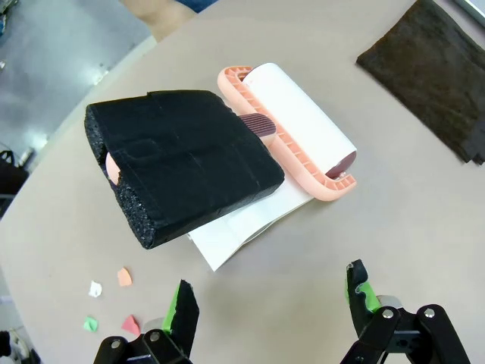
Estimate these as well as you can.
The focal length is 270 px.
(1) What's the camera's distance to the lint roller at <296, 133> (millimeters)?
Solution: 193 mm from the camera.
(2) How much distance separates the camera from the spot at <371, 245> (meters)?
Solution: I'd estimate 0.220 m.
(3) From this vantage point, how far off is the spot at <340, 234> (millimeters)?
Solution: Depth: 227 mm.
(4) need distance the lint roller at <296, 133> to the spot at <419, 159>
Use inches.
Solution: Close to 5.3 in.
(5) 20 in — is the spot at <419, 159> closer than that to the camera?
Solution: Yep.
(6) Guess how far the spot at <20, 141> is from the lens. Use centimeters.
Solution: Roughly 105.2 cm.
